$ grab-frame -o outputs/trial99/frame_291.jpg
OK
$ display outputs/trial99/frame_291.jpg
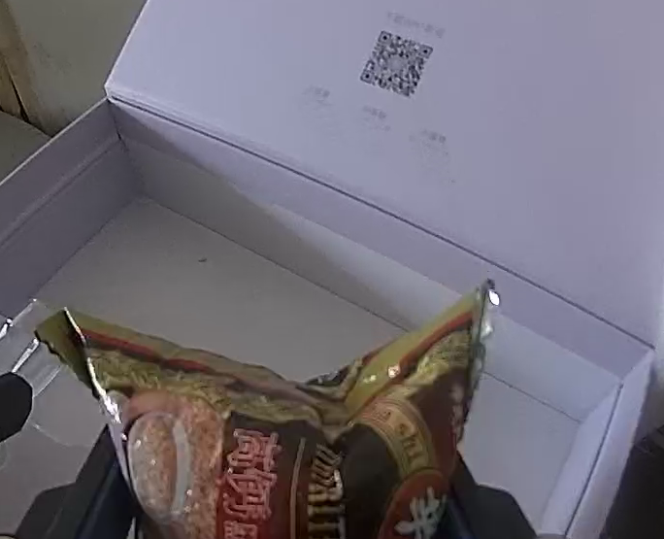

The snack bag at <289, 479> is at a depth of 8.5 cm.
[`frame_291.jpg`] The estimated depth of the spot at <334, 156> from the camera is 19.0 cm.
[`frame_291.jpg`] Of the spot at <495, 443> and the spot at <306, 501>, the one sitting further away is the spot at <495, 443>.
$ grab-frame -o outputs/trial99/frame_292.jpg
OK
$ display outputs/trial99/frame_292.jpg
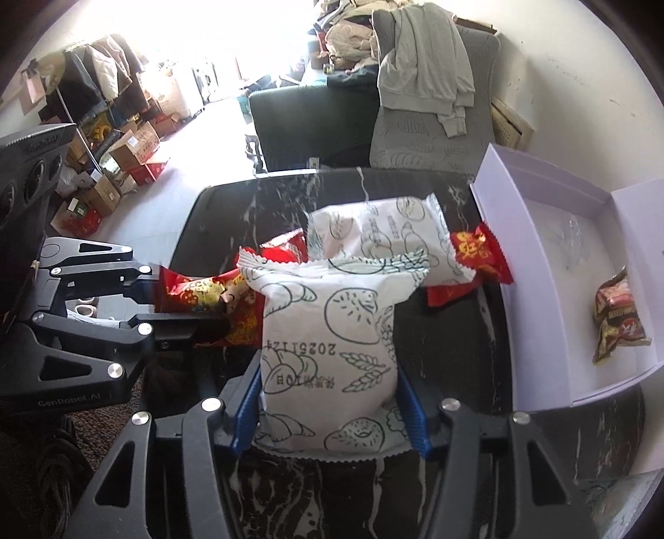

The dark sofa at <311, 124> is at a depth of 81.3 cm.
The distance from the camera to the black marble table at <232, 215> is 23.0 cm.
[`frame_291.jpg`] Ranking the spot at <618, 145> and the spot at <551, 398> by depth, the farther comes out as the spot at <551, 398>.
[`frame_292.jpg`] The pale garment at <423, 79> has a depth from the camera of 53.5 cm.
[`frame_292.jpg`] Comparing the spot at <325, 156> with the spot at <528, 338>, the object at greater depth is the spot at <325, 156>.
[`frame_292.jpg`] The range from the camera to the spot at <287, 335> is 8.6 cm.
